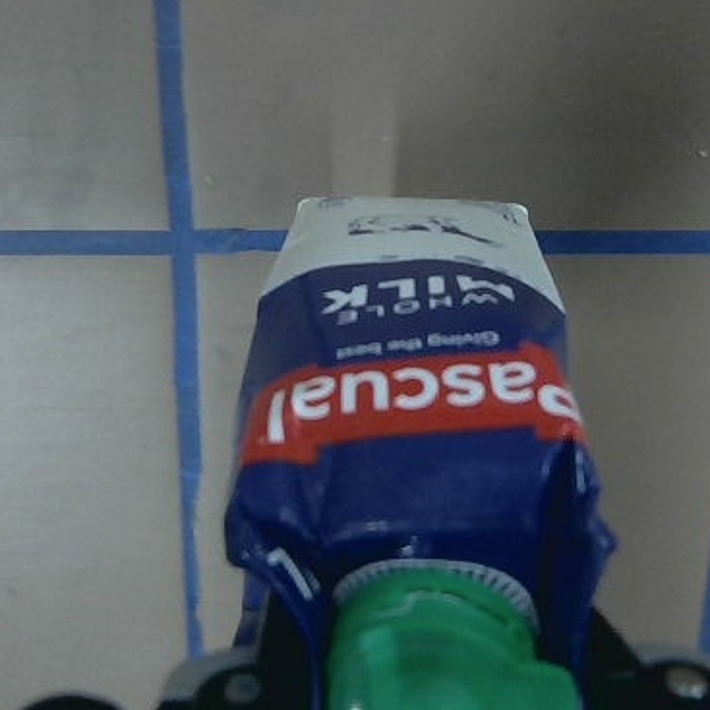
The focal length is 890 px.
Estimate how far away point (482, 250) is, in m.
0.198
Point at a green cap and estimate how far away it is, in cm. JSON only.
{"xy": [432, 666], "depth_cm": 12.1}
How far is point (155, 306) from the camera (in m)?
0.372
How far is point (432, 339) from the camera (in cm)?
15.8
